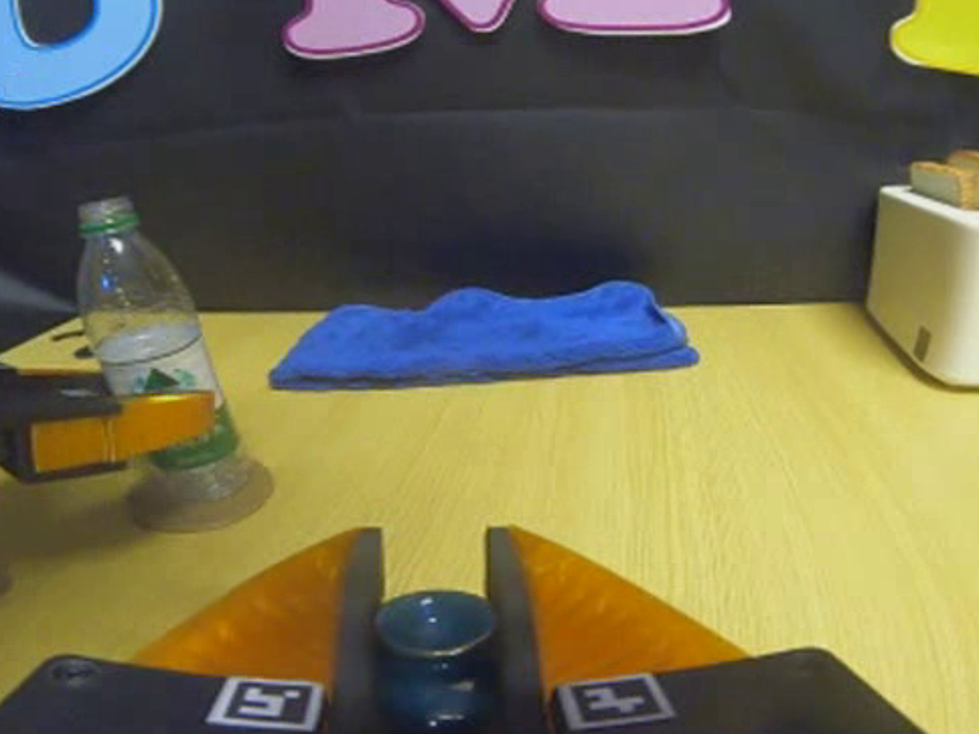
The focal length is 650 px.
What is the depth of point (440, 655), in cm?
9.4
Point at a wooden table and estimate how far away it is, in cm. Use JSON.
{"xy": [852, 509], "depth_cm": 29.7}
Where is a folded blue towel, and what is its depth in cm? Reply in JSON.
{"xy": [485, 335], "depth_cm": 56.1}
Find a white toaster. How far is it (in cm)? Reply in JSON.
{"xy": [973, 284], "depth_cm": 35.4}
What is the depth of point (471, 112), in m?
0.54
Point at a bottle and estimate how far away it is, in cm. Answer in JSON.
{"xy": [146, 337], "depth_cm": 32.7}
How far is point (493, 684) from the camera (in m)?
0.09
